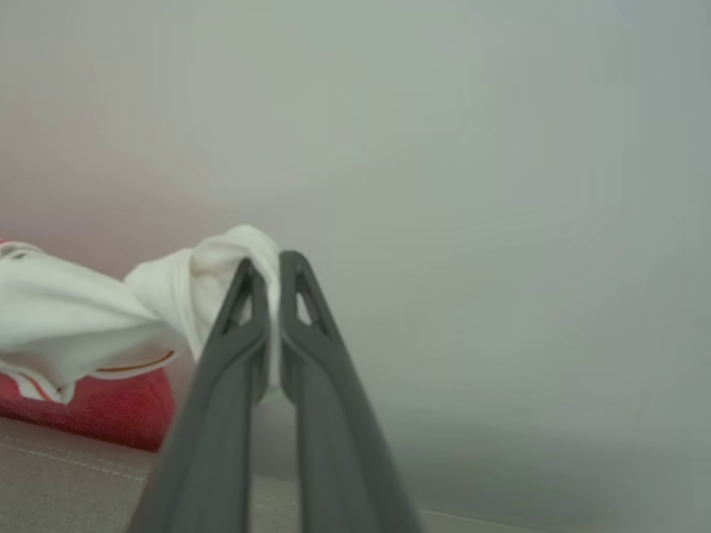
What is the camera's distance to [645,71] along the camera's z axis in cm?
21.7

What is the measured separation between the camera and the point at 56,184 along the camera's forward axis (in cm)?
23.5

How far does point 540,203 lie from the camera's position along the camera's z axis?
260 millimetres

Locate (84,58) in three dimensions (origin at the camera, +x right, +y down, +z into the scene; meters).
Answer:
(-0.126, -0.098, 0.192)

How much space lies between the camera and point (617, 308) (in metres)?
0.315

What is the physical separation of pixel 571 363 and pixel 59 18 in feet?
1.224

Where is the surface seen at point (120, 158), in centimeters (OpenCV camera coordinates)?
(-12.5, -5.8, 22.7)

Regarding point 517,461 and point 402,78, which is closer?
point 402,78

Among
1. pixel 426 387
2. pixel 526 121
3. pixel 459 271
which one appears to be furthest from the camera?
pixel 426 387

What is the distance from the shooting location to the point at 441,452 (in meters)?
0.437

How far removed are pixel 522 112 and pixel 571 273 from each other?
0.366 ft

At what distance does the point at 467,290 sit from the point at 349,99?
5.64 inches

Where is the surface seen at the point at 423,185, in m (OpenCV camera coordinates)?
(0.035, -0.043, 0.249)

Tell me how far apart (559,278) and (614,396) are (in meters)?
0.140

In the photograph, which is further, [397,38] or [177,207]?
[177,207]

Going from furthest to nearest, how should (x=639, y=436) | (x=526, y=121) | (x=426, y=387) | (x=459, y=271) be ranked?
(x=639, y=436), (x=426, y=387), (x=459, y=271), (x=526, y=121)

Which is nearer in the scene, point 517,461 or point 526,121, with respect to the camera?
point 526,121

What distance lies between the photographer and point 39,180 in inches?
9.15

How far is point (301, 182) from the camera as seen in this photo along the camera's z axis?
24.3 centimetres

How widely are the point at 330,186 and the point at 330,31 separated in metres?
0.078

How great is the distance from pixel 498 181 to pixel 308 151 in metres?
0.098

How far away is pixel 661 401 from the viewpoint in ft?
1.267

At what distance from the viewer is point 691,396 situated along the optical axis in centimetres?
38.3
